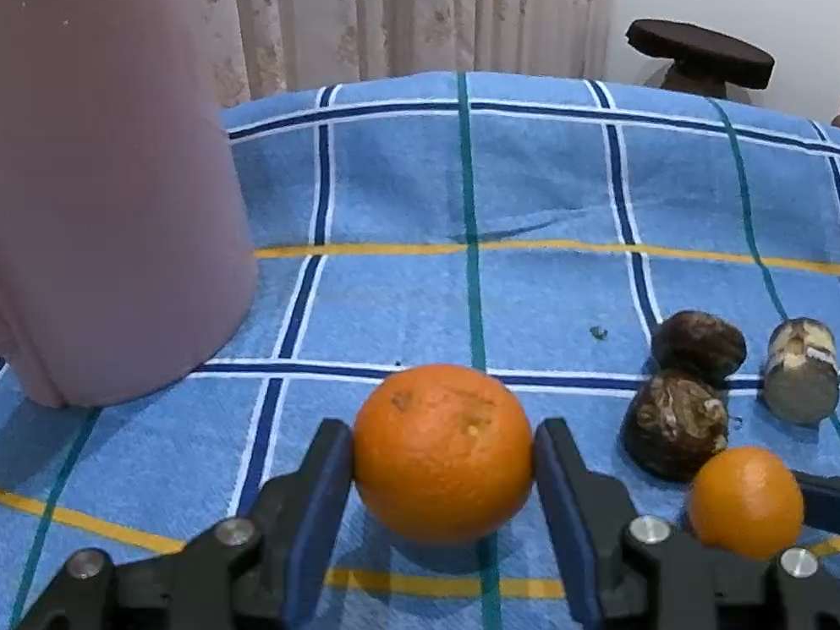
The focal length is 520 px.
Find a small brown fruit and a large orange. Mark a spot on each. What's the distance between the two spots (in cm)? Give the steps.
Small brown fruit: at (676, 419), depth ≈ 15.2 cm
Large orange: at (441, 435), depth ≈ 11.0 cm
Difference across the image ≈ 7.6 cm
Depth difference = 15.2 − 11.0 = 4.2 cm
Distance = √(difference across the image² + depth difference²) = √(7.6² + 4.2²) = 8.7 cm
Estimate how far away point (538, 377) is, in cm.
18.9
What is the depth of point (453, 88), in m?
0.265
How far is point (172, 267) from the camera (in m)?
0.170
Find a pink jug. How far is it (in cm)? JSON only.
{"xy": [56, 229], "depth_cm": 13.1}
